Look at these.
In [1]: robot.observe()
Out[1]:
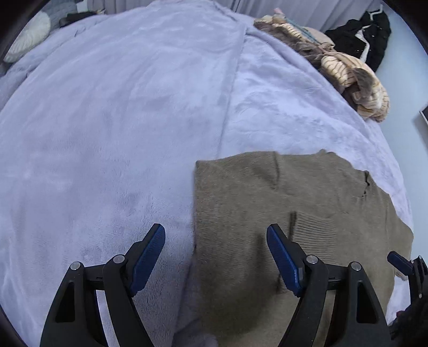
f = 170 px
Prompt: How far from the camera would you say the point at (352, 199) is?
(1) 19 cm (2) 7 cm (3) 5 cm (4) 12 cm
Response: (1)

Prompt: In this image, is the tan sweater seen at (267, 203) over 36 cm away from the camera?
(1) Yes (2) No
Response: (2)

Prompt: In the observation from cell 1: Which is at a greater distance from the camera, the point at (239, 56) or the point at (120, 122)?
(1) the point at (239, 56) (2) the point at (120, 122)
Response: (1)

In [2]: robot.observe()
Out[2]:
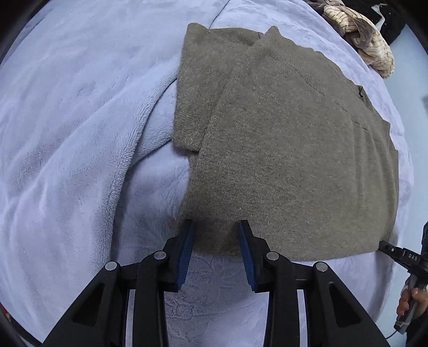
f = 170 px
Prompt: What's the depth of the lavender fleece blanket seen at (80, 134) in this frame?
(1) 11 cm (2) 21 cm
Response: (1)

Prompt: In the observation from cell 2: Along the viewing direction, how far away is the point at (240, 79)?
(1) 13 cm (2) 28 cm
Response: (1)

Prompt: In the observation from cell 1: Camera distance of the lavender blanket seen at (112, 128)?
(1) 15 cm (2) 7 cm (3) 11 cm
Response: (1)

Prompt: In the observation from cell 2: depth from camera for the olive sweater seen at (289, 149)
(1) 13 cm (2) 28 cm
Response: (1)

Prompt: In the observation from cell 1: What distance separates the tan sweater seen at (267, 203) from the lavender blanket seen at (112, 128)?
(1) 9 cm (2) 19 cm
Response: (2)

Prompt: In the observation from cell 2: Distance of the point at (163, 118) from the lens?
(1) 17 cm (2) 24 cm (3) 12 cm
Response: (3)

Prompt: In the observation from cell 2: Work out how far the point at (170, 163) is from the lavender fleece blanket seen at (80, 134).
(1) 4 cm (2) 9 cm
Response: (2)

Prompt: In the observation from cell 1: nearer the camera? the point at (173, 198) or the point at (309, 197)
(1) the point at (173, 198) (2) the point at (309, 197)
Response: (1)

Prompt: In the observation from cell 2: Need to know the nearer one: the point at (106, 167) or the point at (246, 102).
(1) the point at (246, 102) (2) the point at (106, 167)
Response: (2)

